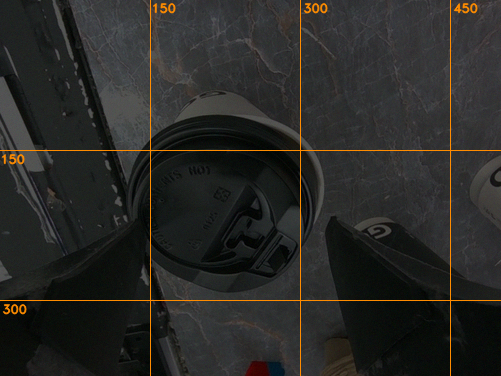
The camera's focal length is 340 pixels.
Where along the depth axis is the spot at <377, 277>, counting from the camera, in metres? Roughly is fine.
0.10m
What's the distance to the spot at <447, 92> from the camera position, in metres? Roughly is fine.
0.28m
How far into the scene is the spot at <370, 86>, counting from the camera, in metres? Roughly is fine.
0.26m
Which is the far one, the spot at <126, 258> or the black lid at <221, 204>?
The black lid at <221, 204>
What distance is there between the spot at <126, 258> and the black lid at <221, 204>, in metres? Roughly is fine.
0.04m
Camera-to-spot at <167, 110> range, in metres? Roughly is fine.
0.25m
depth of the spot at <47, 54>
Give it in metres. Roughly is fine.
0.22m
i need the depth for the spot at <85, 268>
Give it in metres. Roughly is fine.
0.09m
